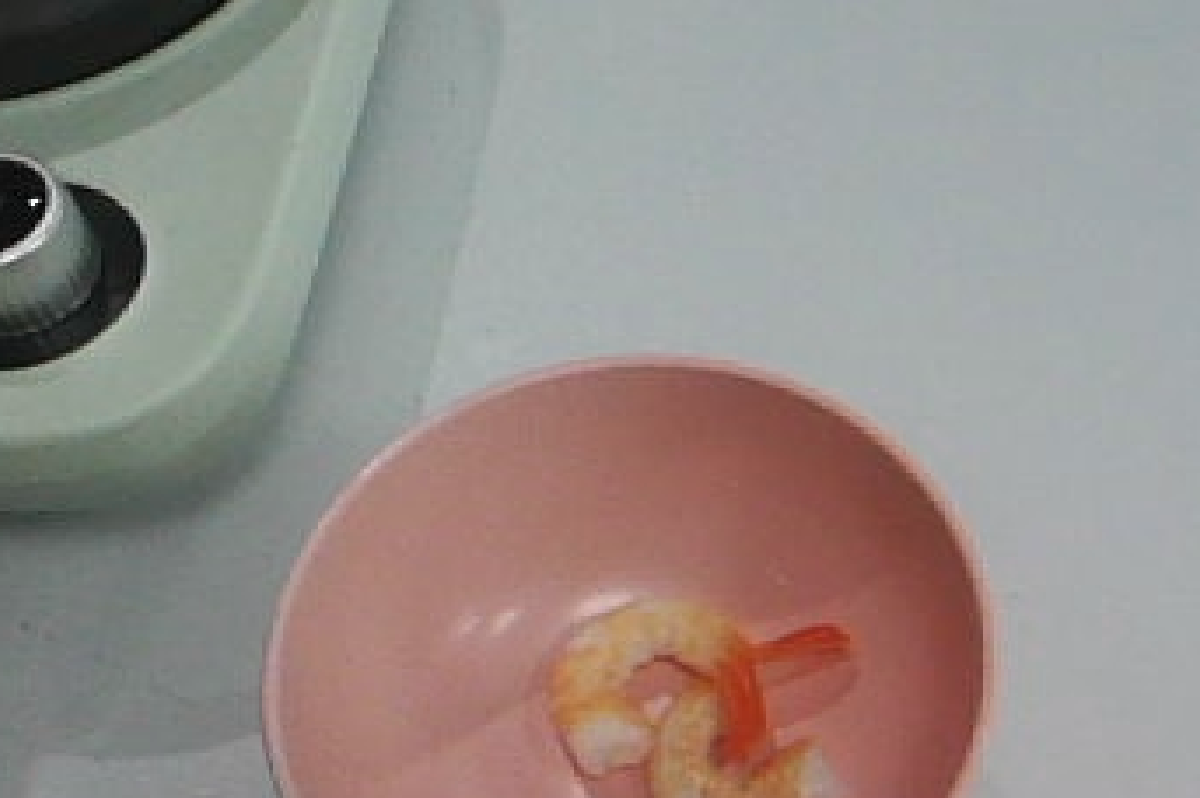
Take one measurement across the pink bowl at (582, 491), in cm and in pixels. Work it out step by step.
Real span ≈ 13.4 cm
Edges: (267, 680), (988, 680)
Span in pixels = 988 − 267 = 721 px
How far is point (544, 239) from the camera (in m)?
0.445
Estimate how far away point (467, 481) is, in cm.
35.4
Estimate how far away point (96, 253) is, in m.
0.363
